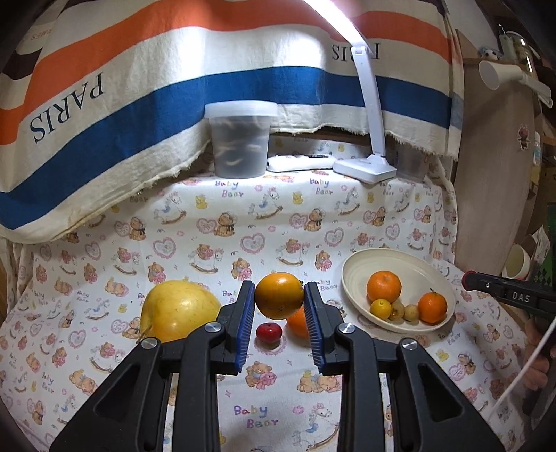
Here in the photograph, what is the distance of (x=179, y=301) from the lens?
15.9cm

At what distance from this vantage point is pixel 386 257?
1.154ft

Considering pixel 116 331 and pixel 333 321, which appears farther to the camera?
pixel 116 331

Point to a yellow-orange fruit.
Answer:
(279,295)

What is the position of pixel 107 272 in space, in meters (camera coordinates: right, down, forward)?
(-0.270, 0.064, 0.258)

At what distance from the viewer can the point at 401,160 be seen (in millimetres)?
370

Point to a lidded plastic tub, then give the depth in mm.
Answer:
(239, 139), 258 mm

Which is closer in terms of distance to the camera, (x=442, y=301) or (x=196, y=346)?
(x=196, y=346)

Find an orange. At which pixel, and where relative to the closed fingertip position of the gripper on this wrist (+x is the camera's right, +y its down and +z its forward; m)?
(297, 324), offset (0.022, 0.062, 0.078)

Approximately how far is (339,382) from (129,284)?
1.031 ft

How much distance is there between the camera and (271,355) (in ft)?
0.661

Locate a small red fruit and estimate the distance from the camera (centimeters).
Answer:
(269, 331), 20.9 centimeters

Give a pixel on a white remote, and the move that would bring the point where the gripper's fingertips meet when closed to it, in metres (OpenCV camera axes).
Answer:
(298, 162), offset (0.036, -0.148, 0.202)

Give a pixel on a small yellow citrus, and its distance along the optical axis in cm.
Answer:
(381, 308), 22.4 cm

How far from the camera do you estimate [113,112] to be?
0.163 meters

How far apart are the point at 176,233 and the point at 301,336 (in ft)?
0.693

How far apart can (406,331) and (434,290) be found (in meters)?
0.139

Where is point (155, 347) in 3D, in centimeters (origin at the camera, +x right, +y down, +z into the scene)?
(-4.4, 4.2, 6.0)

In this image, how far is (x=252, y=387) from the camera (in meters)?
0.165

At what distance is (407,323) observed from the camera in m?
0.226

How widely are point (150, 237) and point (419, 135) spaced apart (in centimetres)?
46.2

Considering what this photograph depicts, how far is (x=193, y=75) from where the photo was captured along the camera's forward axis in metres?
0.199
